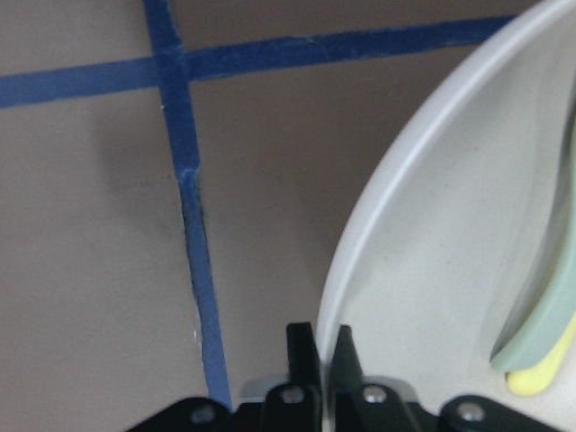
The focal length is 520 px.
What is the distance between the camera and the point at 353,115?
20.1 centimetres

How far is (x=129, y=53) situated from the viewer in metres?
0.17

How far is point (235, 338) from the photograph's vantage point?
0.23m

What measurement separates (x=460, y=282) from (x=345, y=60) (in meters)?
0.09

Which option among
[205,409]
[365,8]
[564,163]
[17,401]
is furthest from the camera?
[17,401]

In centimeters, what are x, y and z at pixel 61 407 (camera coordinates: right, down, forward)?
(-10.0, 8.5, 22.7)

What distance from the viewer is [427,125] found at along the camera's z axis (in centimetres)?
12.8

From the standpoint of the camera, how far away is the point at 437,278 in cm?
17.0

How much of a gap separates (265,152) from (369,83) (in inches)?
1.84

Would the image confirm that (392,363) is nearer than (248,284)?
Yes

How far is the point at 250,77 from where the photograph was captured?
7.33 inches

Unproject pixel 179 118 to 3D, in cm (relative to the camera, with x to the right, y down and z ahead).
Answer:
(-3.8, -3.5, 18.6)

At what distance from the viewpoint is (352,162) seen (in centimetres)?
20.9

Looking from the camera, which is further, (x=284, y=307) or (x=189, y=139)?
(x=284, y=307)

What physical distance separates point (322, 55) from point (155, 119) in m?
0.06

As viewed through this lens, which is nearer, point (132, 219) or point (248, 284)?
point (132, 219)

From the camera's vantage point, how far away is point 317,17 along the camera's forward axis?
0.18 metres

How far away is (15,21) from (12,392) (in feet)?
0.49

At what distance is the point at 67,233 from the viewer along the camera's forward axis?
0.19 metres

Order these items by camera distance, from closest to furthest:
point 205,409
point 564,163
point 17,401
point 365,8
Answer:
1. point 205,409
2. point 564,163
3. point 365,8
4. point 17,401

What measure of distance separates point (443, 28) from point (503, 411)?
0.466 feet

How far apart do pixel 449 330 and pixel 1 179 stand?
165 millimetres

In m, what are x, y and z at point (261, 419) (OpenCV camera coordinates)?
(-0.005, 0.040, 0.103)
